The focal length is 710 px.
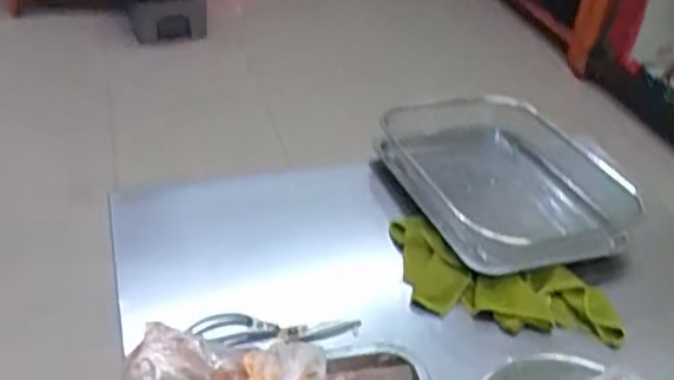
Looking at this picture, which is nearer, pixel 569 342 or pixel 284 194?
pixel 569 342

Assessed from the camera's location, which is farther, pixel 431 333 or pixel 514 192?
pixel 514 192

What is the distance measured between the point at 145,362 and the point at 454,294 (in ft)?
1.23

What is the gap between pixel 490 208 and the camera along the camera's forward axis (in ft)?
3.38

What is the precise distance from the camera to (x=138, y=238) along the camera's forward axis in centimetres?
105.5

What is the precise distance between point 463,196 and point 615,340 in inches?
11.96

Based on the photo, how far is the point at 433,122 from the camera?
1101 mm

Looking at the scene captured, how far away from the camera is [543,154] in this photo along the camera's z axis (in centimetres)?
107.5

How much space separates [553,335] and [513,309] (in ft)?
0.17

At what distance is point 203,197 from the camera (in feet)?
3.34

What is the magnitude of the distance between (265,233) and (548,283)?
1.363 feet

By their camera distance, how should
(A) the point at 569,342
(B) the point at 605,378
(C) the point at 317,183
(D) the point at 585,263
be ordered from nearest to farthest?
(B) the point at 605,378 → (A) the point at 569,342 → (D) the point at 585,263 → (C) the point at 317,183

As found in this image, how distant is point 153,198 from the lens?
1007mm

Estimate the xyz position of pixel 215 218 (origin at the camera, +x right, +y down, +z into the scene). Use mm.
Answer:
(-178, 42, 1037)

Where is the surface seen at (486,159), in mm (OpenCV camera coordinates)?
(226, -46, 1075)

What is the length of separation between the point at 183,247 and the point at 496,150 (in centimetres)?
49.9

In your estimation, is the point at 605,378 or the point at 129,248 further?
the point at 129,248

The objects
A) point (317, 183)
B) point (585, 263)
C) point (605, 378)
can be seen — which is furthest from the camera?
point (317, 183)

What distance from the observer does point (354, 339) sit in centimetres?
80.2

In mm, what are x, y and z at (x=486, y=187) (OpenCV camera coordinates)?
(220, -4, 1048)

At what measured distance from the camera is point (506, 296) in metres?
0.85

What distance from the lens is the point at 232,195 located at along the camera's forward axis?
101.2cm

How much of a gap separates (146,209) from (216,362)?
39.2 cm
